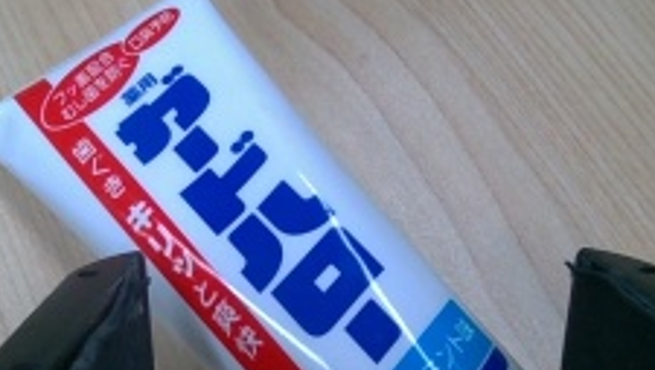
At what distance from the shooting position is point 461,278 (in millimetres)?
143

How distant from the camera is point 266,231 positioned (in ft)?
0.361

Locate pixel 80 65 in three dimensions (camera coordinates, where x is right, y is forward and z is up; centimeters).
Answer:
(-5.1, 13.2, 2.5)

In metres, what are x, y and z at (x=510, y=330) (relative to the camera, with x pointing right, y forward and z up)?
(0.041, 0.139, -0.032)

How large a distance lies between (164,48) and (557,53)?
10.1 centimetres

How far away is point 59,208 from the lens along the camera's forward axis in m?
0.123

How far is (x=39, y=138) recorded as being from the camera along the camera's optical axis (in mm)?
124

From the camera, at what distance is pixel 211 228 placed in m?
0.111

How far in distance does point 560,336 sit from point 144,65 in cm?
10.7

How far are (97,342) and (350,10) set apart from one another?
0.393 feet

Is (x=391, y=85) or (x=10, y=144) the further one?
(x=391, y=85)

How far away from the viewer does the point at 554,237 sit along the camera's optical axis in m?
0.150

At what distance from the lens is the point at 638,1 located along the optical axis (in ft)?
0.593

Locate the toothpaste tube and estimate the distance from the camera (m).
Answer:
(272, 275), 0.106 m

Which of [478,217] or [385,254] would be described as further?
[478,217]

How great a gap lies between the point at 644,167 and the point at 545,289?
0.142ft

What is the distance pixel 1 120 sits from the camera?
128 mm
